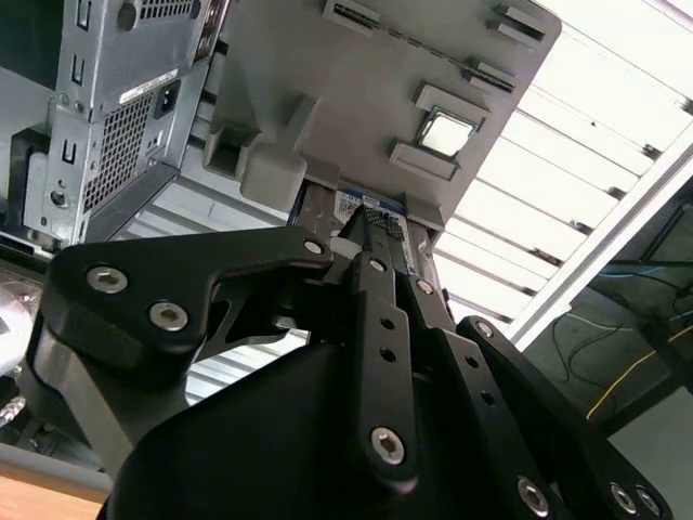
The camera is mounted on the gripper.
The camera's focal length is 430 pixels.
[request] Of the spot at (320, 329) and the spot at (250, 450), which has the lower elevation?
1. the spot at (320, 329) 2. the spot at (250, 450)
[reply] 1
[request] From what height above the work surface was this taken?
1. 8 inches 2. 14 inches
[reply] 2
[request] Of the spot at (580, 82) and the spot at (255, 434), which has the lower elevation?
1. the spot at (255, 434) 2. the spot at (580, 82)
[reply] 2
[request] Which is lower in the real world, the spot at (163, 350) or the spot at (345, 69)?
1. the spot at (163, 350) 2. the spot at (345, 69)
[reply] 2
